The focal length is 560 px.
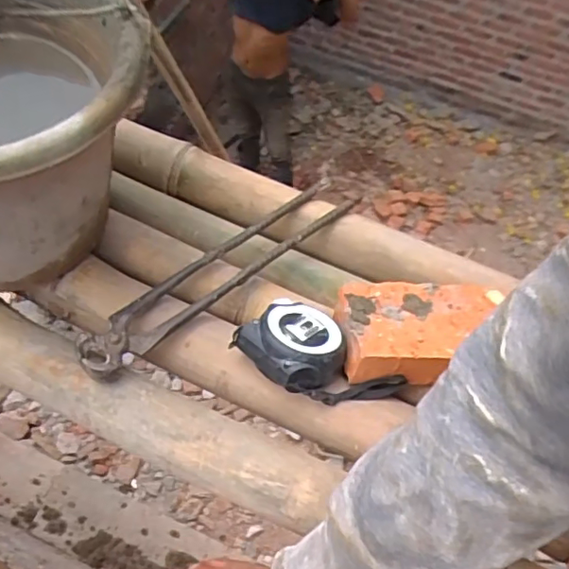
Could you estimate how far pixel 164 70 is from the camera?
262.7 cm

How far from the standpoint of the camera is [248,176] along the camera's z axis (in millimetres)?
611

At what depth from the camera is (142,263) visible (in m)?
0.548

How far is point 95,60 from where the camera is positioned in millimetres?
516

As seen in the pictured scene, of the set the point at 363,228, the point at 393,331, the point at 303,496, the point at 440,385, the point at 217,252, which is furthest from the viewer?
the point at 363,228

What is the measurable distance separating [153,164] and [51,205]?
0.719 ft

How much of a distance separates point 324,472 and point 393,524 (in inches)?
4.86

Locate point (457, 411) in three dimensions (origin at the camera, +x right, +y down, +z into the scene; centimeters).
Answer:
(9.5, 7.0, 31.2)

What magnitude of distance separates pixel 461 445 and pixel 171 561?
2689 mm

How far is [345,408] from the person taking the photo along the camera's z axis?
47.1cm

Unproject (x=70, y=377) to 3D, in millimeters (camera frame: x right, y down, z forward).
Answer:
(-178, 77, 454)

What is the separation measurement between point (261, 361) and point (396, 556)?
0.594 ft

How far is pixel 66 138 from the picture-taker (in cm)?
35.1

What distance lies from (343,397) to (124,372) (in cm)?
18.9

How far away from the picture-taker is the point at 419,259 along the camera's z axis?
0.573 meters

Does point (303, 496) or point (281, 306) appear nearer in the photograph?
point (303, 496)

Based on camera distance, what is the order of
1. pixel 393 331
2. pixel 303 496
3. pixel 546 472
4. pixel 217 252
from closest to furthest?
pixel 546 472 < pixel 303 496 < pixel 393 331 < pixel 217 252

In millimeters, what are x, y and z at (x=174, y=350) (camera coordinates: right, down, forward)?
(-98, 58, 493)

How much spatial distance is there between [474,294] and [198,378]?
258 millimetres

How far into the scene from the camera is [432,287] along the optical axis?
0.510 metres

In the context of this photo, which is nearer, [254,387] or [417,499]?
[417,499]

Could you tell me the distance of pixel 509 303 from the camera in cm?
32.4

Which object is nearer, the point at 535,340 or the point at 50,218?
the point at 535,340
